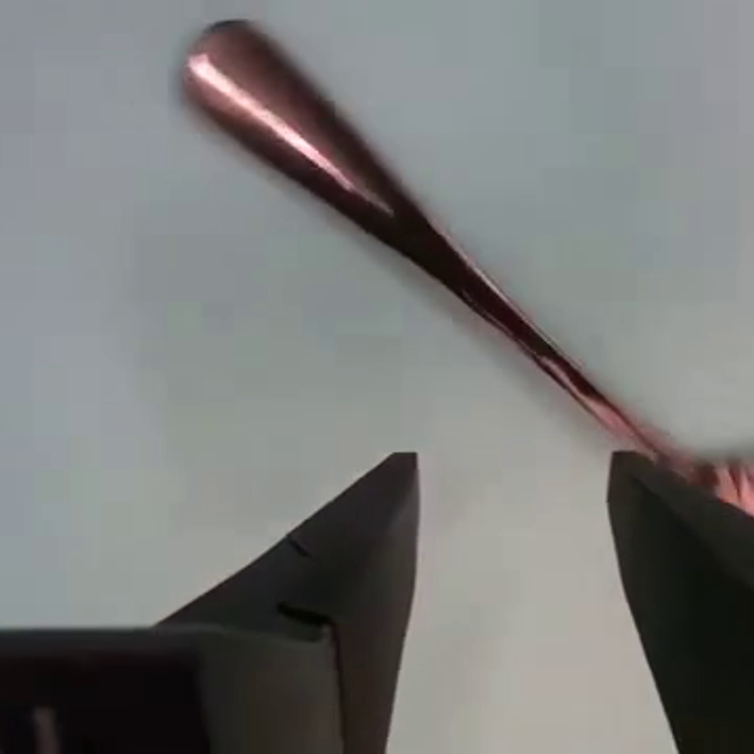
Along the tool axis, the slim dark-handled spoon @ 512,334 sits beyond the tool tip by 0.030 metres.
